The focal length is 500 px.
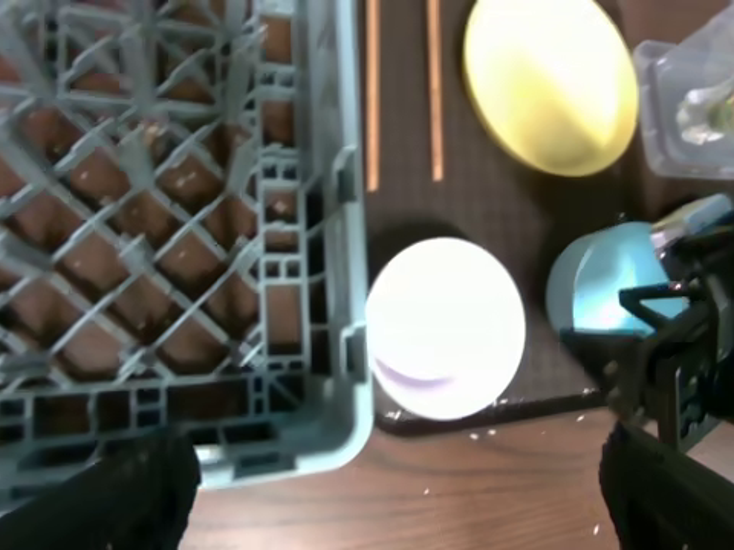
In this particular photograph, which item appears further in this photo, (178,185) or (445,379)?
(445,379)

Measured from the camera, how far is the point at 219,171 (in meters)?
0.33

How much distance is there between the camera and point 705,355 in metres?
0.26

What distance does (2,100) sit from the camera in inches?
11.64

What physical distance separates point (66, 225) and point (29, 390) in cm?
9.6

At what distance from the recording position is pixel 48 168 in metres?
0.29

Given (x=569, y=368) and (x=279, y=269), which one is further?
(x=569, y=368)

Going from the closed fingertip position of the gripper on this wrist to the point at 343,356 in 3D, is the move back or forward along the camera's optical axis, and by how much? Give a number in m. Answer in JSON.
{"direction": "forward", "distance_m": 0.174}

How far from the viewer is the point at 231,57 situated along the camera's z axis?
33.7 centimetres

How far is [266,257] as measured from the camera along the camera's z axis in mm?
330

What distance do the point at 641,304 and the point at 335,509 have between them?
26.2 centimetres

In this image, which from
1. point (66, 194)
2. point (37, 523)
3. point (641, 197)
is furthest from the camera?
point (641, 197)

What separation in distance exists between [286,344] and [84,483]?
25.9 cm

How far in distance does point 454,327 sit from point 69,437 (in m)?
0.26

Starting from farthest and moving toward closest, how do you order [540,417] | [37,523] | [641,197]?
1. [641,197]
2. [540,417]
3. [37,523]

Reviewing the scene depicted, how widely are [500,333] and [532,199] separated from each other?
0.444 ft

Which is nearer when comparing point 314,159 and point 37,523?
point 37,523

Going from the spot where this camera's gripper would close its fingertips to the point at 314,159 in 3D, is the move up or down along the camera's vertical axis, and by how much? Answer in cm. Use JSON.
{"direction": "up", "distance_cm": 10.7}

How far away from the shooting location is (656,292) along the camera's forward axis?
32.7 cm

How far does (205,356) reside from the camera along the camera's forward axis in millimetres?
318

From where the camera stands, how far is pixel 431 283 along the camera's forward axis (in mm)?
359

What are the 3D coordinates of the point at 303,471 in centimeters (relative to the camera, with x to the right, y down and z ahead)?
(-3.0, 9.5, 24.0)

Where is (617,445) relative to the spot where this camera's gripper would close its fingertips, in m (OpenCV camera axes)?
(0.039, -0.005, -0.013)

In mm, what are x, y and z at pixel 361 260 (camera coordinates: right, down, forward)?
(-2, -8, 262)

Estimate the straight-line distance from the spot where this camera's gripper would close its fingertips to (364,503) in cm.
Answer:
28.2

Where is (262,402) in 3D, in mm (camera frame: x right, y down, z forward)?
(-66, 82, 321)
